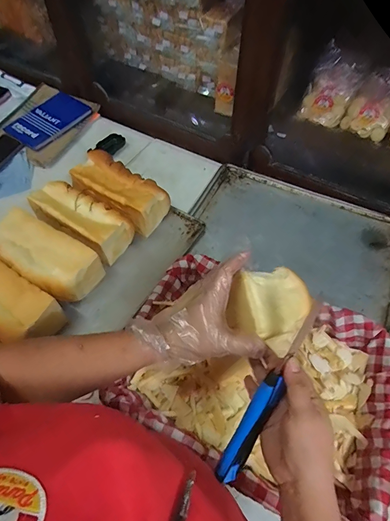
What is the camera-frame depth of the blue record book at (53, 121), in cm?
92.2
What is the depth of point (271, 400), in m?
0.34
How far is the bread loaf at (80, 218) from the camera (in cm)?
70.5
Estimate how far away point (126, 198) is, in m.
0.70
